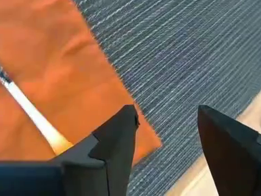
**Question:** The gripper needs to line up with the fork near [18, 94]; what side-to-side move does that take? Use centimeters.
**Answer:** Something like 10.7 cm to the left.

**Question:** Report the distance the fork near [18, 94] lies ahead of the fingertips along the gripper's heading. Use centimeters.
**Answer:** Something like 5.4 cm.

